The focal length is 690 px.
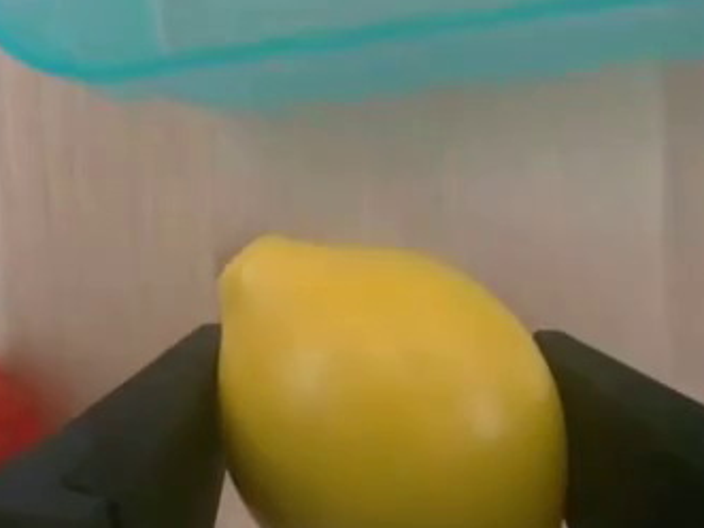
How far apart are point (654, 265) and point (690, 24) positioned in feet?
0.166

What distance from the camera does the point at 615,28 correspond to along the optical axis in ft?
0.476

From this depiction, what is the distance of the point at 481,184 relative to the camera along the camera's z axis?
14.6cm

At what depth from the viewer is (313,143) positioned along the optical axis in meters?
0.146

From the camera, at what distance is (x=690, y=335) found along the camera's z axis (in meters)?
0.146

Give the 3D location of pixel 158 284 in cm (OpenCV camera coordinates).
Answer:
(-4.1, 0.4, 14.6)

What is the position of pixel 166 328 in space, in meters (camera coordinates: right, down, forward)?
(-0.040, 0.014, 0.146)

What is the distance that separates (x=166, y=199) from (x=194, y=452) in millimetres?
80

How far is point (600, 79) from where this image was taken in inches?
5.72

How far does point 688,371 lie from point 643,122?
53 mm

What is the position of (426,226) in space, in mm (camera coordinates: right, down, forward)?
(16, -8, 146)

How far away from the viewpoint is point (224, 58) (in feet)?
0.476

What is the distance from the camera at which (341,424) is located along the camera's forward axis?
82 mm

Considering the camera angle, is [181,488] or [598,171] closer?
[181,488]

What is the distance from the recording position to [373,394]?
0.082m

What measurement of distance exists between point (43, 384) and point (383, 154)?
8.8 cm

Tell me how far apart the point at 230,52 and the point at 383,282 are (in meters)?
0.078

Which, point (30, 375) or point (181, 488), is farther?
point (30, 375)

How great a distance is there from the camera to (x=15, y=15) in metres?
0.144

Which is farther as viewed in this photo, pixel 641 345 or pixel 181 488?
pixel 641 345
